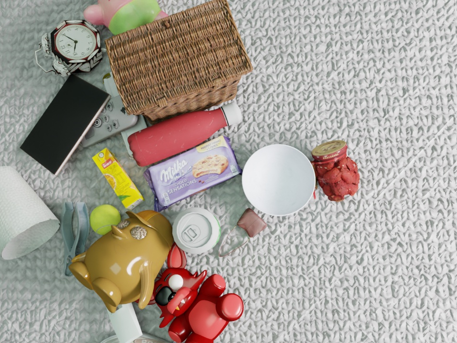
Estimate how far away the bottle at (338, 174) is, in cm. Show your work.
Opposite edges: (325, 142), (351, 195)
Actual size ≈ 12.0 cm
Size in the image = √((351 − 325)² + (195 − 142)²) = 59 px
Focal length ≈ 440 px
Depth = focal length × actual size / size in the image = 440 × 12.0 / 59 = 89.5 cm
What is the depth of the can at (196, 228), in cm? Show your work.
Opposite edges: (172, 230), (220, 230)
Actual size ≈ 9.6 cm
Size in the image = 220 − 172 = 48 px
Depth = focal length × actual size / size in the image = 440 × 9.6 / 48 = 88.0 cm
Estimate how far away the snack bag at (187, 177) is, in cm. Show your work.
Opposite edges: (152, 190), (234, 154)
Actual size ≈ 19.2 cm
Size in the image = √((234 − 152)² + (190 − 154)²) = 90 px
Depth = focal length × actual size / size in the image = 440 × 19.2 / 90 = 93.9 cm
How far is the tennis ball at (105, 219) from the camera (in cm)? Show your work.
Opposite edges: (92, 229), (116, 208)
Actual size ≈ 6.8 cm
Size in the image = √((116 − 92)² + (229 − 208)²) = 32 px
Depth = focal length × actual size / size in the image = 440 × 6.8 / 32 = 93.5 cm
